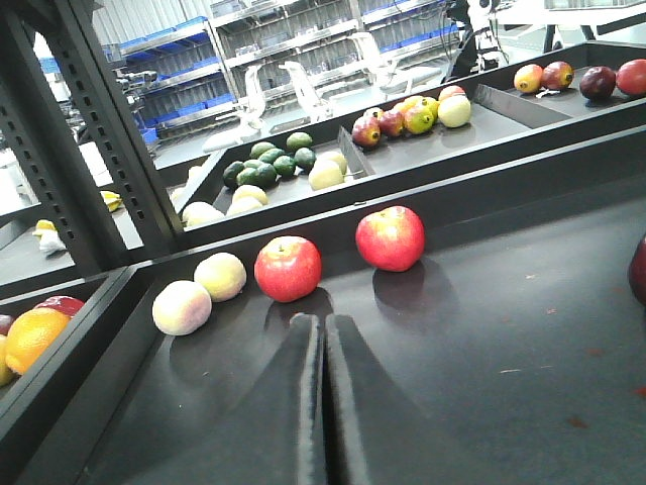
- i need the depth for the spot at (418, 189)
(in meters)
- Roughly 0.801 meters.
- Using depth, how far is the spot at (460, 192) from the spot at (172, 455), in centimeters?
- Roughly 54.6 centimeters in a straight line.
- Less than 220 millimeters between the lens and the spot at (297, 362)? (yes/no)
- Yes.
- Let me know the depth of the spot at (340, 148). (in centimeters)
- 147.5 centimeters from the camera.
